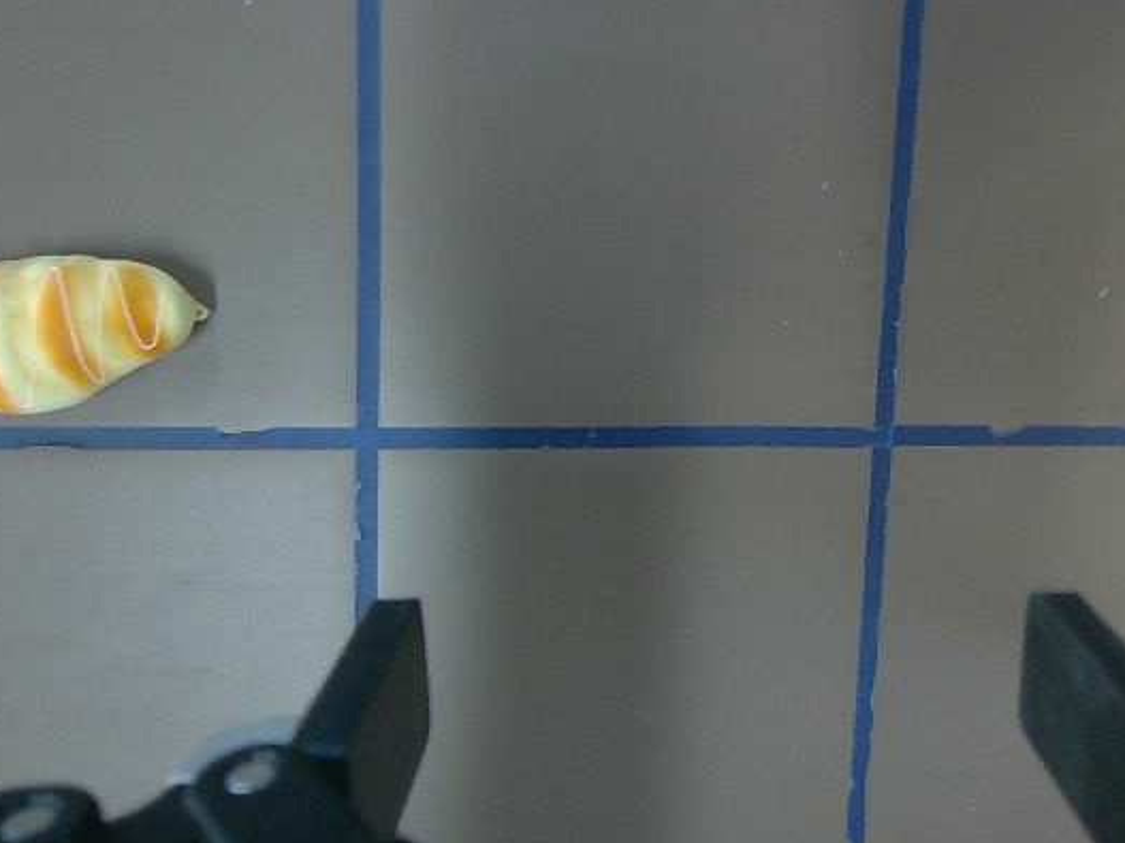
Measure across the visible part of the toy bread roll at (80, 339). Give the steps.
Actual span ≈ 5.6 cm
Edges: (80, 257), (80, 400)
Span in pixels = 400 - 257 = 143 px
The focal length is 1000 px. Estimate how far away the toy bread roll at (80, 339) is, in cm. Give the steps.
Depth = focal length × actual span / span in pixels = 1000 × 5.6 / 143 = 39.2 cm
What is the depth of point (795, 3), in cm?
43.8
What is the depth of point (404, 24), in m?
0.419
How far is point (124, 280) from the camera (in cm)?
38.9
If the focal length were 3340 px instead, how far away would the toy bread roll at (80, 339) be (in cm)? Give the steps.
Depth = focal length × actual span / span in pixels = 3340 × 5.6 / 143 = 130.8 cm
